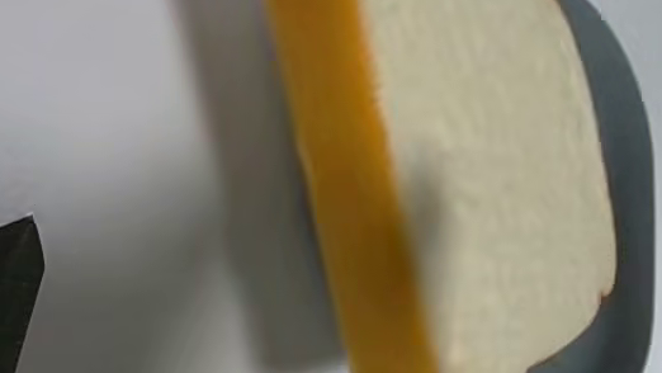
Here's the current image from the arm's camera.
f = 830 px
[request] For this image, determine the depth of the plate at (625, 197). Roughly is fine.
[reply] 28cm
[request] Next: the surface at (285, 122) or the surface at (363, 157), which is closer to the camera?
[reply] the surface at (363, 157)
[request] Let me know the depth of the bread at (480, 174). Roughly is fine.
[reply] 18cm
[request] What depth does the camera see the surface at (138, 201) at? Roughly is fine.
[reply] 18cm
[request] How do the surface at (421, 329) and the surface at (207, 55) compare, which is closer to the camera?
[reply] the surface at (421, 329)
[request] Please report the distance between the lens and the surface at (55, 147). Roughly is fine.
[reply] 17cm
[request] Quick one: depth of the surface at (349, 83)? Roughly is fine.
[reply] 16cm
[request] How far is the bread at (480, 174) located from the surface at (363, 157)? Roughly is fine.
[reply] 3cm
